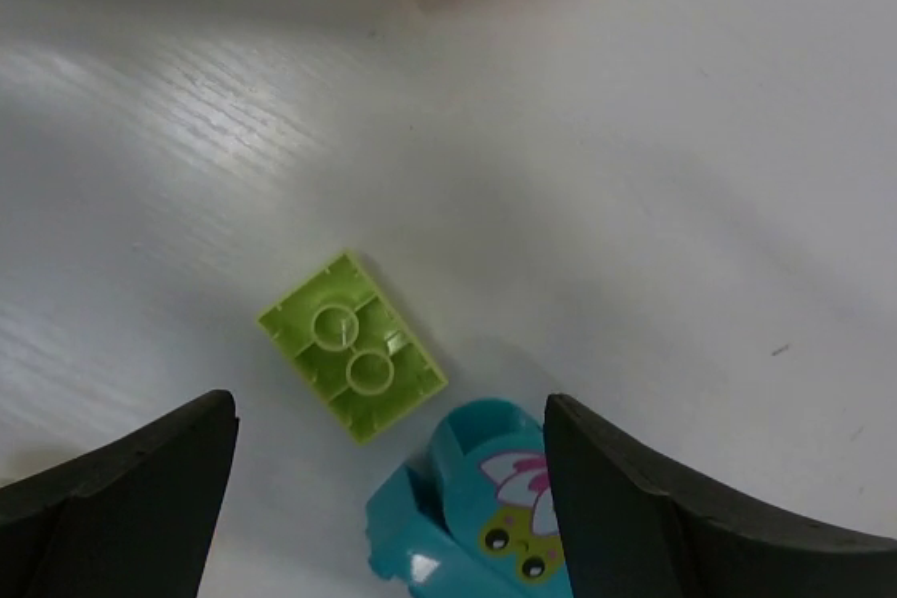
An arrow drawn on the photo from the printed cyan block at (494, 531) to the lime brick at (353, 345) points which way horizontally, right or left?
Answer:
left
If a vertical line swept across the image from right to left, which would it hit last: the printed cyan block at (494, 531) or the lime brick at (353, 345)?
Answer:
the lime brick
